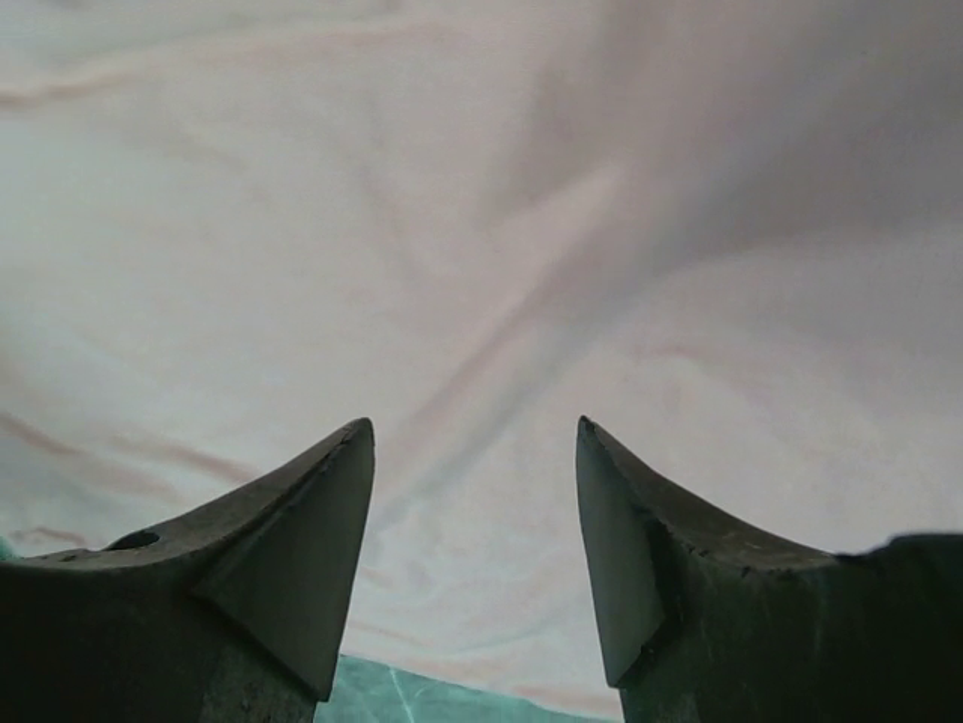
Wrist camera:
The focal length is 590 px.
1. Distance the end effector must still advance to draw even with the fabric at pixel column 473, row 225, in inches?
2.8
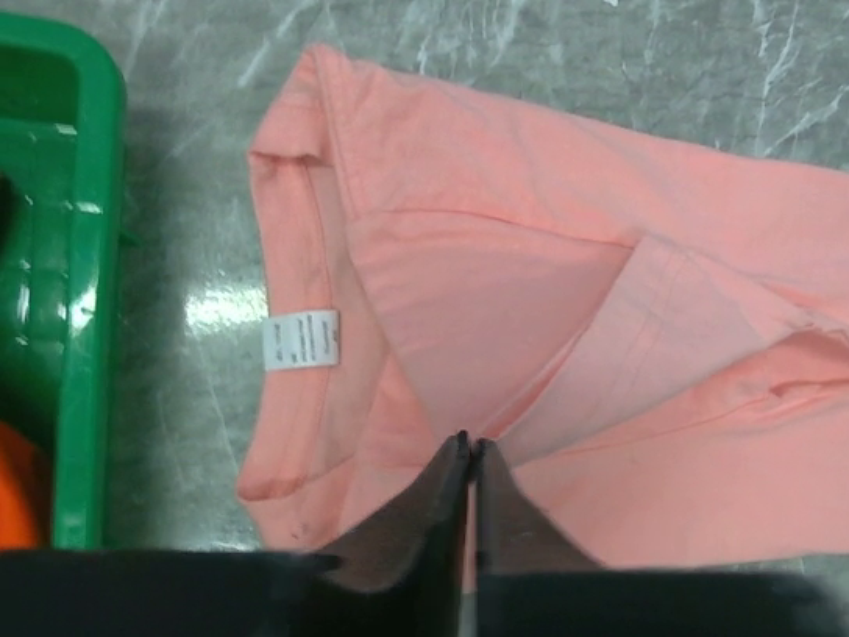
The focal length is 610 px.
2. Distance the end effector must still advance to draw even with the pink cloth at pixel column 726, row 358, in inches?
5.4
